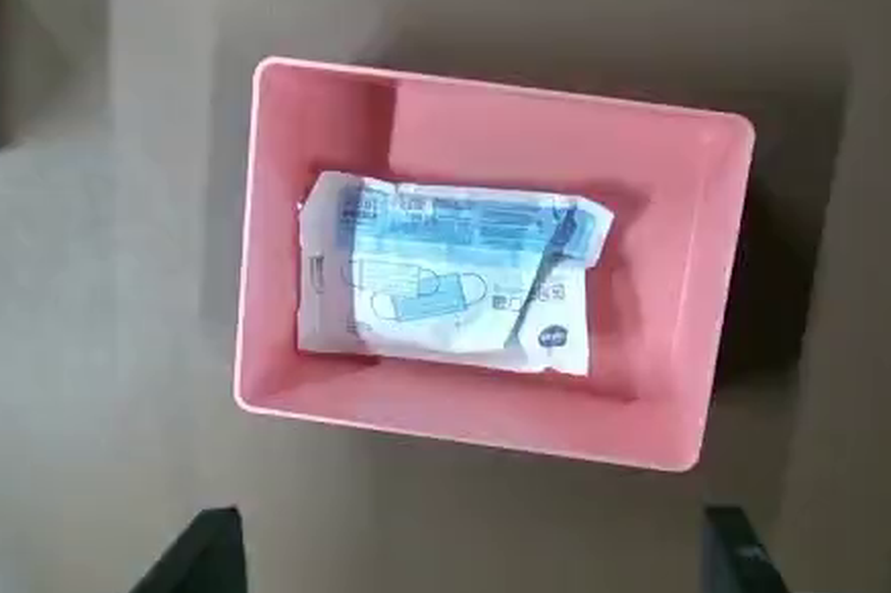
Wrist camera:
Q: Before the grasp: does the pink box fit within a 71cm grip aperture? True or false?
A: true
